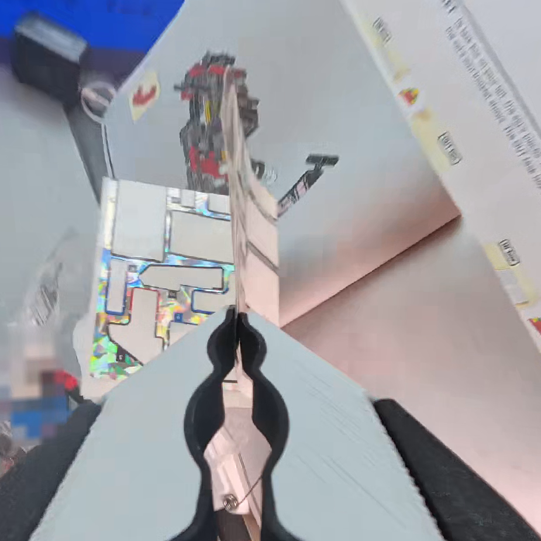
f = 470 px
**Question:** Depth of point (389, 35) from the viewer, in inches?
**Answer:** Looks like 10.7 inches.

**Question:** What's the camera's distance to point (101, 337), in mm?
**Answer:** I'd say 158 millimetres.

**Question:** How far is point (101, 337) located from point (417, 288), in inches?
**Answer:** I'd say 6.3 inches.

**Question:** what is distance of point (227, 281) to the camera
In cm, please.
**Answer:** 18.0 centimetres from the camera.

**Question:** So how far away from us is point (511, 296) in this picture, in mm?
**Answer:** Close to 234 millimetres.

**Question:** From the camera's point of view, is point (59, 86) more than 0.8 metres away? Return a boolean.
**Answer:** False

